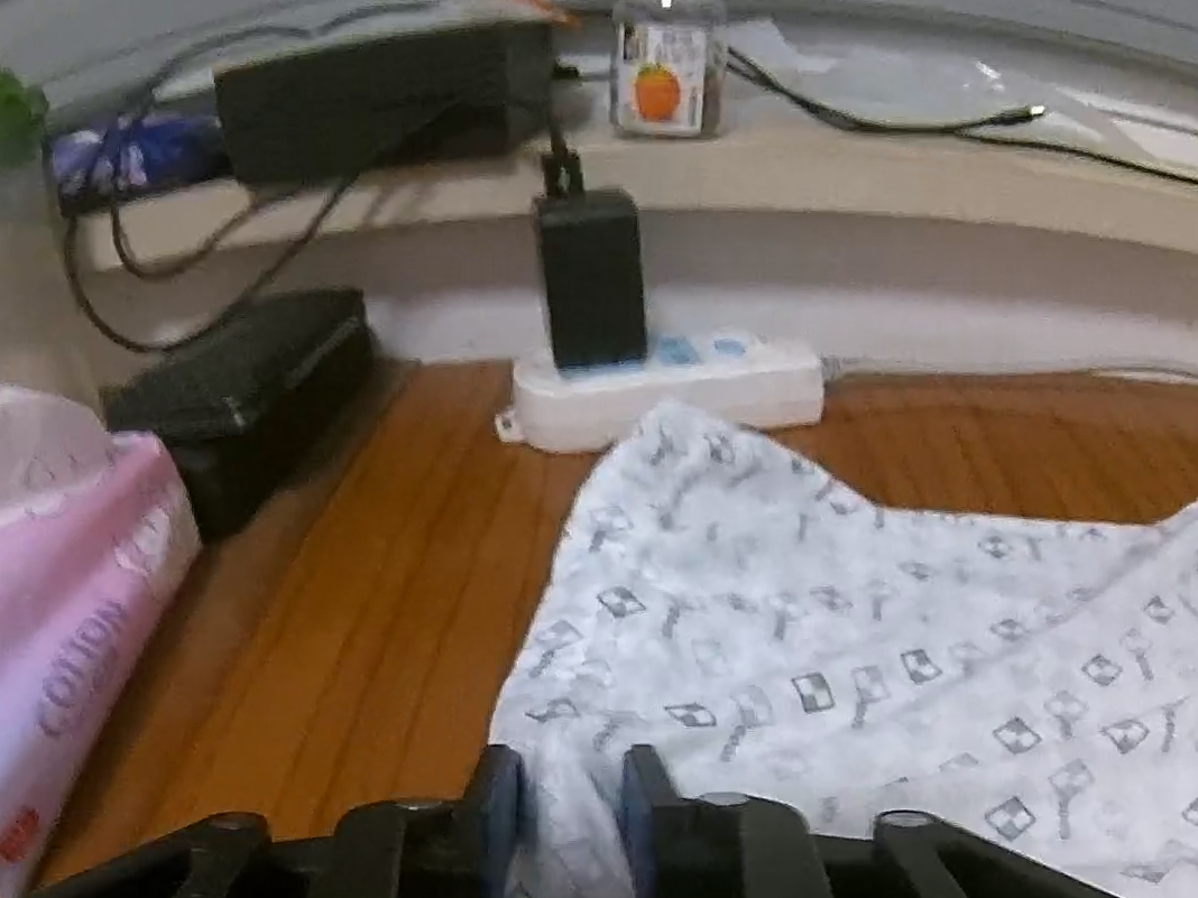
Query: If you cut the photo in half but wanted to keep the part of the white garment near (1000,649), which half would you keep, left or right?
Result: Right
Query: When the white garment near (1000,649) is dragged toward the photo's centre, which side of it leads, right or left?
Result: Left
